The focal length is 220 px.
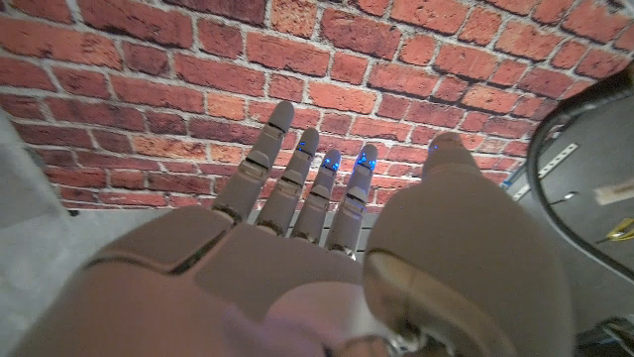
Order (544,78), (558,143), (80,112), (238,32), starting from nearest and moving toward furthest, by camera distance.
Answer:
(238,32), (80,112), (544,78), (558,143)

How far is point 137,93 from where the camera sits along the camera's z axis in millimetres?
504

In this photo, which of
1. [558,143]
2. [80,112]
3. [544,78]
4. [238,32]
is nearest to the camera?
[238,32]

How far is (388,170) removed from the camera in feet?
2.571

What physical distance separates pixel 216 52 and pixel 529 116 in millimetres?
924

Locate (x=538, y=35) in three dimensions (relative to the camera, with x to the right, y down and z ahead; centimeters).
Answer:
(53.3, -34.2, 54.1)

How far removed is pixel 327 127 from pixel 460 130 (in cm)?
43.3

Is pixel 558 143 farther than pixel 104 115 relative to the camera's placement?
Yes

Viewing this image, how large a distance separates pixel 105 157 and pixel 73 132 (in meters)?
0.078

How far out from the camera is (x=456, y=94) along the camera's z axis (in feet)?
2.017

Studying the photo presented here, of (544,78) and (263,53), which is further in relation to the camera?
(544,78)

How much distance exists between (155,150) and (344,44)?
555 mm

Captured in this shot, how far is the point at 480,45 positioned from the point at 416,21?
19.1 cm

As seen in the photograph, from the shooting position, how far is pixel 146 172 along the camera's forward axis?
0.646m

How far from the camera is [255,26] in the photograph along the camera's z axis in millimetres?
447

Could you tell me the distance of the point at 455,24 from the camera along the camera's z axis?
49.6 cm

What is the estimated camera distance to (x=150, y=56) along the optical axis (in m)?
0.458

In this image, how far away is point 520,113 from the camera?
2.273 ft

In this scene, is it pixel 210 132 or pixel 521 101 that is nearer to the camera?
pixel 210 132

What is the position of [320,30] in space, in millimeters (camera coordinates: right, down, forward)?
(-2, -304, 466)

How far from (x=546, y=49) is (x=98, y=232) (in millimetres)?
1557

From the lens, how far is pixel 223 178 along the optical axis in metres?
0.707

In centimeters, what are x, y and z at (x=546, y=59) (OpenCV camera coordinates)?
(59.7, -31.1, 58.4)
